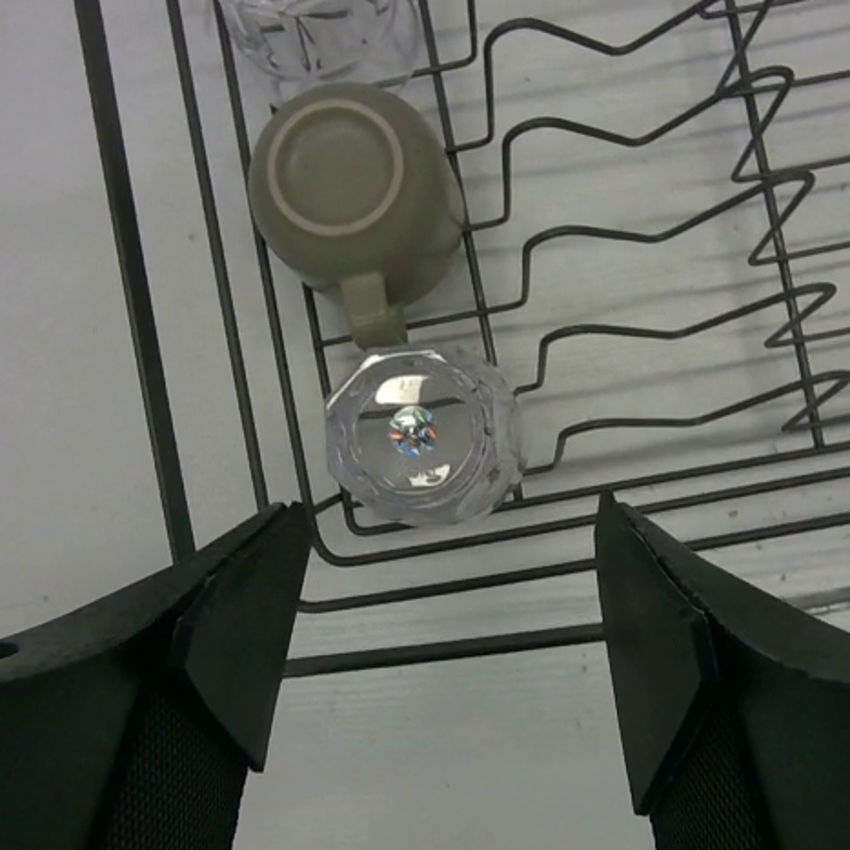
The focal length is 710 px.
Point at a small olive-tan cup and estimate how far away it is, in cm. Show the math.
Position in the image: (355, 199)
Endpoints: (279, 109), (437, 282)
Size in the image = √((437 - 279)² + (282 - 109)²) = 234 px
Actual size ≈ 7.3 cm
Distance = focal length × actual size / size in the image = 710 × 7.3 / 234 = 22.1 cm
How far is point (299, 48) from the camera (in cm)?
21.8
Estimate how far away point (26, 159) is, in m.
0.29
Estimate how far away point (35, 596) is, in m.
0.29
